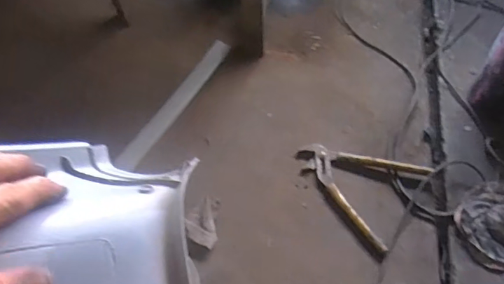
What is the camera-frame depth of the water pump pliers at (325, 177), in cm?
82.8
